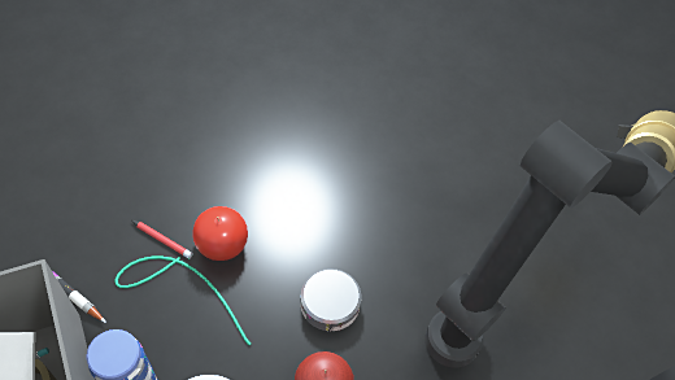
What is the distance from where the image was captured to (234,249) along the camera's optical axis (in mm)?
1045

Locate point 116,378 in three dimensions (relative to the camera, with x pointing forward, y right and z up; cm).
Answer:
(83.1, -25.1, -21.4)

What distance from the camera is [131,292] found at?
1.049 metres

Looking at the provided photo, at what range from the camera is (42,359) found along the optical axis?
0.985 metres

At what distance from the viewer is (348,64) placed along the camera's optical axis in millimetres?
1305

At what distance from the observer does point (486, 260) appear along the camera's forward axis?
0.845m

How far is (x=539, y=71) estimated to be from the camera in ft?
4.334

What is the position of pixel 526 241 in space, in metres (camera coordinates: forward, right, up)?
(0.792, 0.203, -0.056)

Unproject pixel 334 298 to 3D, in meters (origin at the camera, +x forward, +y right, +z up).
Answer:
(1.023, -0.004, -0.152)

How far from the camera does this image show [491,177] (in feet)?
3.915

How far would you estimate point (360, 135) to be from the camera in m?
1.223

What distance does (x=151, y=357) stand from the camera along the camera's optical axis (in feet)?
3.277
